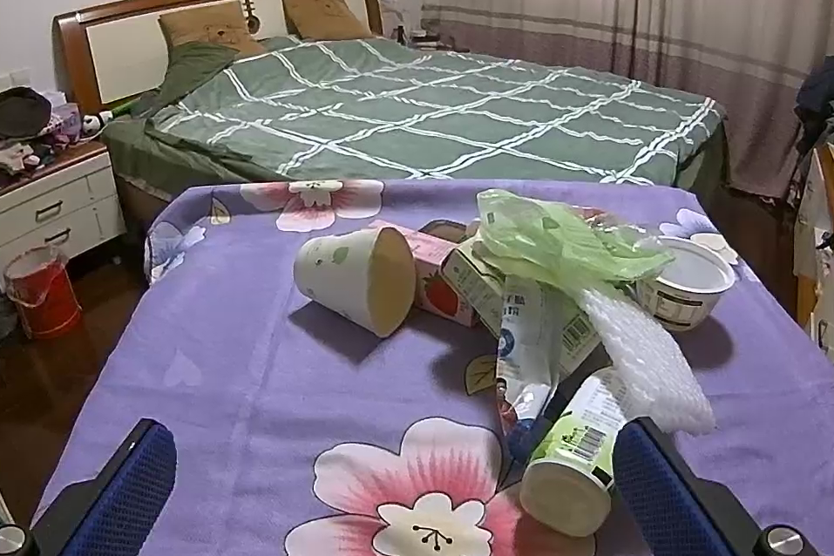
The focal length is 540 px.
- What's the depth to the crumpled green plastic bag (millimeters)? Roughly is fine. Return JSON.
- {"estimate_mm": 348}
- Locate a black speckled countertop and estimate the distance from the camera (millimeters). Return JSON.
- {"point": null, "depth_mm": null}
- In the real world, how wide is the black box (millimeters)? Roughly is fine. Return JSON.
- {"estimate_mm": null}
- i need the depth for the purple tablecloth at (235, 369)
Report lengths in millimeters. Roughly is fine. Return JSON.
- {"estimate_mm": 388}
